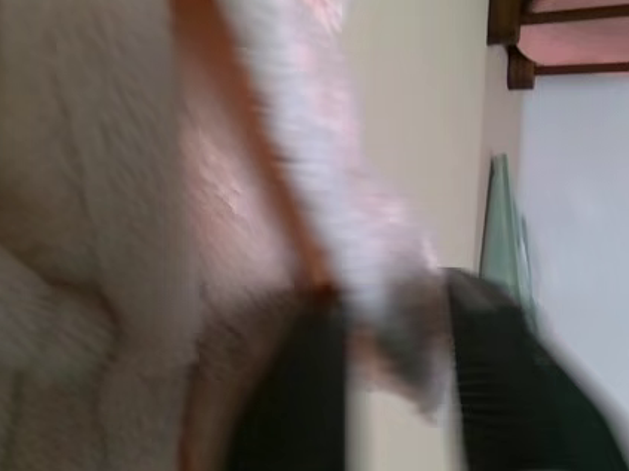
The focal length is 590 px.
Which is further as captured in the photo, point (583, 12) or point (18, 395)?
point (583, 12)

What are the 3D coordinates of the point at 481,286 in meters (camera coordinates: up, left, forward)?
(-0.007, -0.024, 0.083)

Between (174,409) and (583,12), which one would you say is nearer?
(174,409)

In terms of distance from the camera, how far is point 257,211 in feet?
0.282

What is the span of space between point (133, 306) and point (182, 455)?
2.5 cm

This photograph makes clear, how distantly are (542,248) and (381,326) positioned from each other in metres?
0.526

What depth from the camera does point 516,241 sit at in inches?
18.59

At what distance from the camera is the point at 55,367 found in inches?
2.63

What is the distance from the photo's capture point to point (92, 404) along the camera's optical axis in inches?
2.83

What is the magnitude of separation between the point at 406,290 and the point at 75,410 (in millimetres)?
49

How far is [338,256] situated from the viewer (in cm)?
8.9

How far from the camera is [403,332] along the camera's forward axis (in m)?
0.091

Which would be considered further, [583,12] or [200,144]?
[583,12]

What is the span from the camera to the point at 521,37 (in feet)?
1.505

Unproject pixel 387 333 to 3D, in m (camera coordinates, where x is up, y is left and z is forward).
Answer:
(-0.015, -0.011, 0.091)

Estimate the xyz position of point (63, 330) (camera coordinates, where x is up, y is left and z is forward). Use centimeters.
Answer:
(-1.1, 2.8, 6.6)

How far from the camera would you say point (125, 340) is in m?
0.074

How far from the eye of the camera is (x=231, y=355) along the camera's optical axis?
86 millimetres

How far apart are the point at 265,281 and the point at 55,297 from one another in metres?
0.031

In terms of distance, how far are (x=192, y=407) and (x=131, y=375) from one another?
1.2 cm
